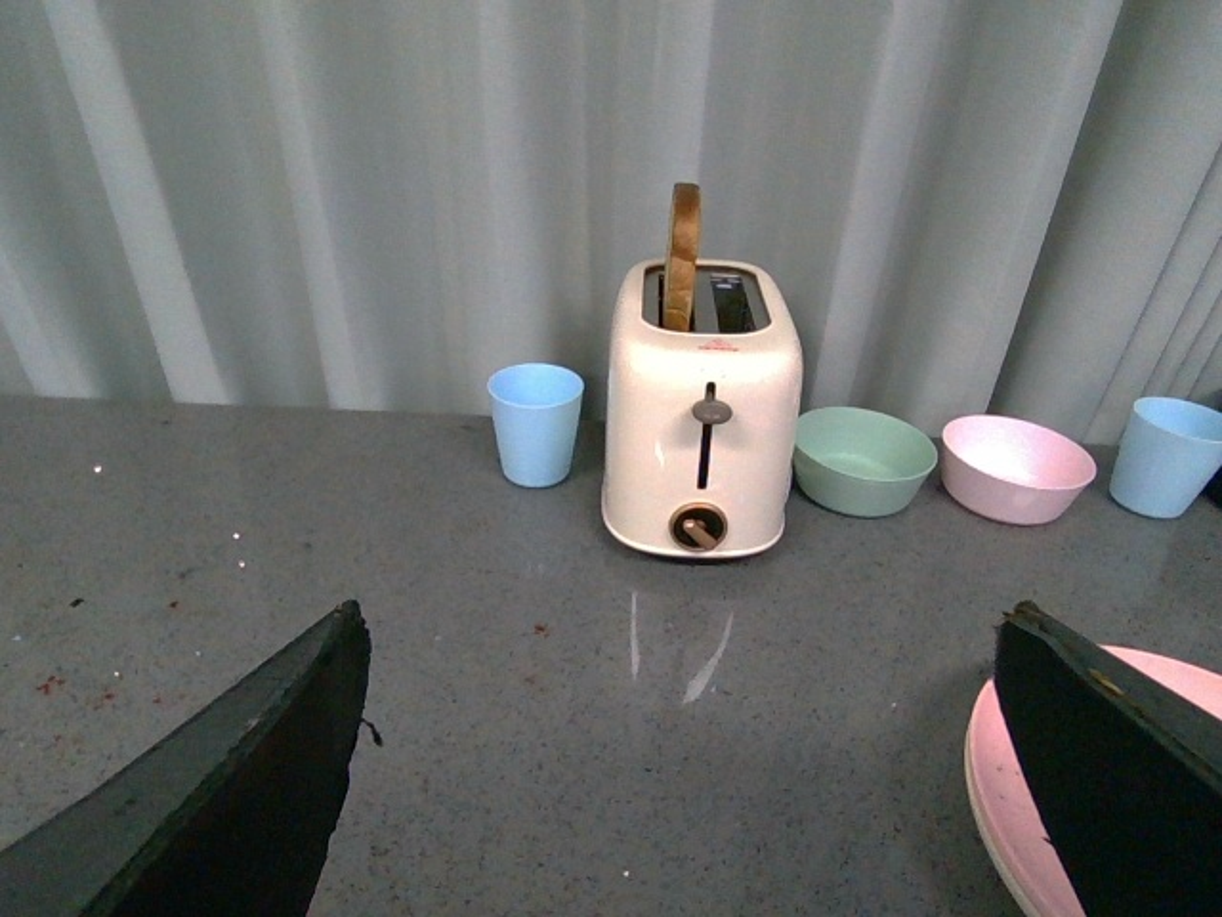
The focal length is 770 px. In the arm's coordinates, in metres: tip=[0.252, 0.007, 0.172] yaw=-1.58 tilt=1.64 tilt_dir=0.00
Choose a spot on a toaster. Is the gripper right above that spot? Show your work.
Toaster: pixel (701, 400)
Going straight down, the gripper lands: below the picture
Error right in the picture ≈ 0.051 m
Error up in the picture ≈ 0.366 m
Picture right, in the arm's axes = (cos(yaw), sin(yaw)) = (cos(-1.58), sin(-1.58)) = (-0.009, -1.000)
Picture up, in the arm's axes = (-sin(yaw), cos(yaw)) = (1.000, -0.009)
Move = error right × picture right + error up × picture up = 0.051 × (-0.009, -1.000) + 0.366 × (1.000, -0.009) = (0.366, -0.054) m
Target = tip + move = (0.252, 0.007) + (0.366, -0.054) = (0.618, -0.047) m
Length of the move = √(0.366² + (-0.054)²) = 0.370 m
Lined up (within 0.02 m)? 0.370 ≥ 0.02, so no
